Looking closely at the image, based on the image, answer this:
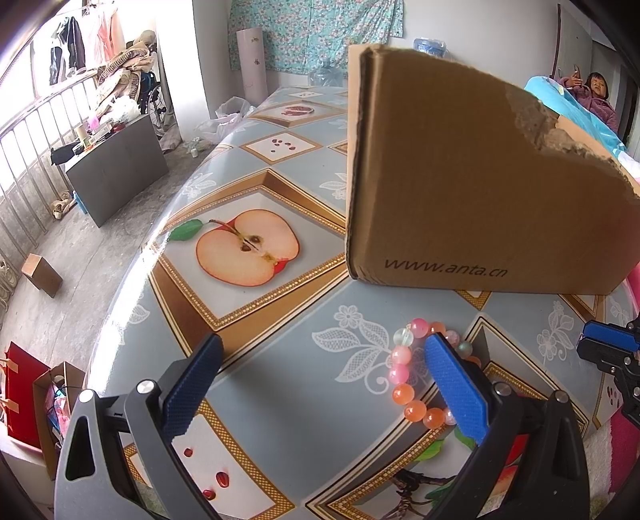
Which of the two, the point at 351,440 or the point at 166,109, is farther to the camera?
the point at 166,109

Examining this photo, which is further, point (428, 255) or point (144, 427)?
point (428, 255)

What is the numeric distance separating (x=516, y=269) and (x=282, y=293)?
135 mm

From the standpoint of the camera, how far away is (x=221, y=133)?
4.128 ft

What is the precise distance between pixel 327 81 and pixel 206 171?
180.5cm

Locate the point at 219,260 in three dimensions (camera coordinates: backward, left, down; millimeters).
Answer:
(-143, 62, -6)

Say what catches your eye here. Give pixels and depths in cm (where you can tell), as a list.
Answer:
- torn brown cardboard box [459, 180]: 7.5 cm
- person [597, 95]
- table [280, 380]: 10.3 cm

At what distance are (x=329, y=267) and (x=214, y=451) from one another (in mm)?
116

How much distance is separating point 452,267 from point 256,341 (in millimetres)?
106

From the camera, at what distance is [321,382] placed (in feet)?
0.338

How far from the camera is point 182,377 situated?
0.234 ft

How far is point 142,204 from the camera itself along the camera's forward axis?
996mm

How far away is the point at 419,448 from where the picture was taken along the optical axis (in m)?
0.082

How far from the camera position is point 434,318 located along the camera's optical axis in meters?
0.122

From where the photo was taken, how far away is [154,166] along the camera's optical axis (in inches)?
41.85

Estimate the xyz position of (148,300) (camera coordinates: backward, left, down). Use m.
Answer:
(-0.125, 0.107, 0.019)

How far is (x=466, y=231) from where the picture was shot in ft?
0.307

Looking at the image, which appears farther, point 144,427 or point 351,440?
point 351,440
